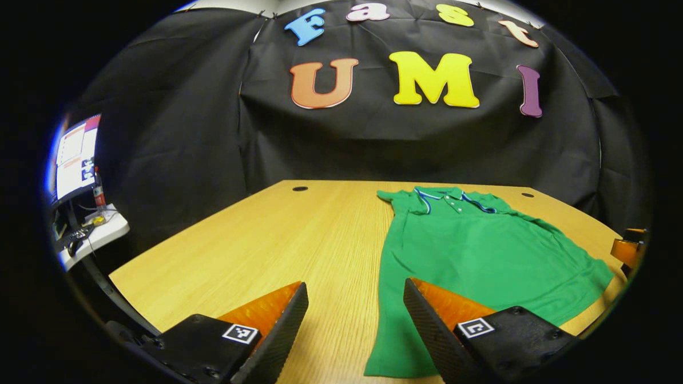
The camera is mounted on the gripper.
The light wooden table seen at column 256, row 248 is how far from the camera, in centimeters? About 27.6 centimeters.
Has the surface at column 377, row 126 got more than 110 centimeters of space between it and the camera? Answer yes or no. No.
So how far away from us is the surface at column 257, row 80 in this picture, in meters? About 0.646 meters.
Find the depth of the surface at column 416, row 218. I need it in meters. About 0.348 meters.
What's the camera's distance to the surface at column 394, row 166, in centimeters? About 68.8 centimeters.
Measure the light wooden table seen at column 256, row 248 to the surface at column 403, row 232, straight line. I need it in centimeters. About 26.0 centimeters.
